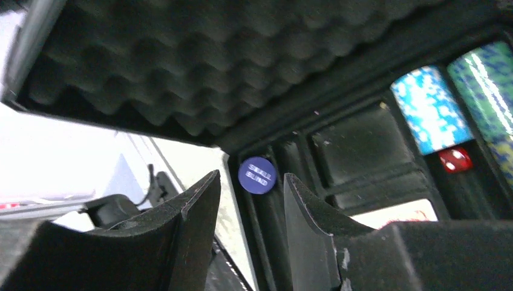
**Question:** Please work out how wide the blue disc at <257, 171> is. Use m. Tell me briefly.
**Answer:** Maybe 0.049 m.

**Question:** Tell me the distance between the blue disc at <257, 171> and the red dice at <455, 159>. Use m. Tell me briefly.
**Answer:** 0.210 m or so.

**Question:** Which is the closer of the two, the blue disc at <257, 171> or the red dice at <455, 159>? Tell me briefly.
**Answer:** The red dice is closest.

